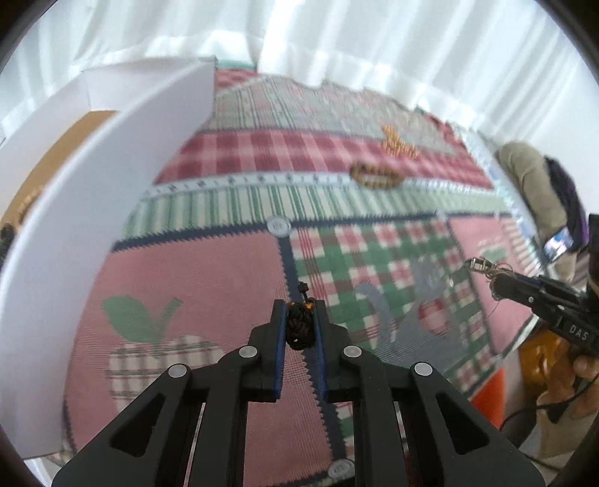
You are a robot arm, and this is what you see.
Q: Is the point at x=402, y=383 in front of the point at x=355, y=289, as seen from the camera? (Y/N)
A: Y
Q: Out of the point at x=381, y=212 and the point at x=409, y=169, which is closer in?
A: The point at x=381, y=212
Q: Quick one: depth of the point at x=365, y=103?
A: 43.4 cm
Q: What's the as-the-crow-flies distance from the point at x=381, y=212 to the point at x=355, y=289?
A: 11.1 cm
